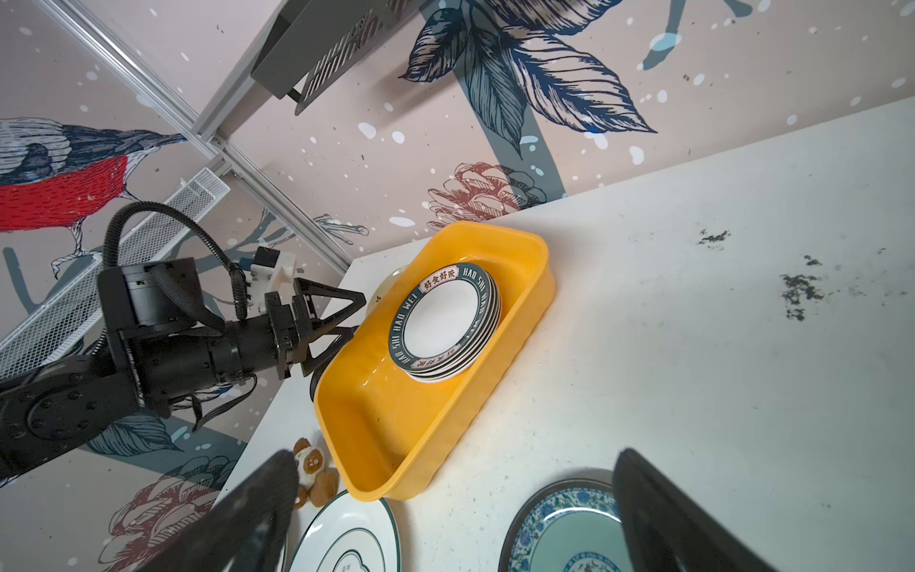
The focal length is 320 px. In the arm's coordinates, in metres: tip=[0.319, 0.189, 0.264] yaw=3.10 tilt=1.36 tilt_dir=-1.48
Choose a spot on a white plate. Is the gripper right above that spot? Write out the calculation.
White plate: pixel (350, 537)
Spot straight below the gripper: below the picture
Gap right in the picture ≈ -0.305 m
Gap up in the picture ≈ 0.065 m
Picture right, in the arm's axes = (cos(yaw), sin(yaw)) = (cos(3.10), sin(3.10)) = (-0.999, 0.042)
Picture up, in the arm's axes = (-sin(yaw), cos(yaw)) = (-0.042, -0.999)
Move = gap right × picture right + gap up × picture up = -0.305 × (-0.999, 0.042) + 0.065 × (-0.042, -0.999) = (0.302, -0.078) m
New position = tip + move = (0.319, 0.189) + (0.302, -0.078) = (0.621, 0.111) m
Distance to move = √(0.302² + (-0.078)²) = 0.312 m
Lined up (within 0.02 m)? 0.312 ≥ 0.02, so no
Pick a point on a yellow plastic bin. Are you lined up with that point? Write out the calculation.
Yellow plastic bin: pixel (395, 422)
Spot straight below the gripper: below the picture
Gap right in the picture ≈ -0.251 m
Gap up in the picture ≈ 0.183 m
Picture right, in the arm's axes = (cos(yaw), sin(yaw)) = (cos(3.10), sin(3.10)) = (-0.999, 0.042)
Picture up, in the arm's axes = (-sin(yaw), cos(yaw)) = (-0.042, -0.999)
Move = gap right × picture right + gap up × picture up = -0.251 × (-0.999, 0.042) + 0.183 × (-0.042, -0.999) = (0.243, -0.193) m
New position = tip + move = (0.319, 0.189) + (0.243, -0.193) = (0.562, -0.004) m
Distance to move = √(0.243² + (-0.193)²) = 0.310 m
Lined up (within 0.02 m)? 0.310 ≥ 0.02, so no
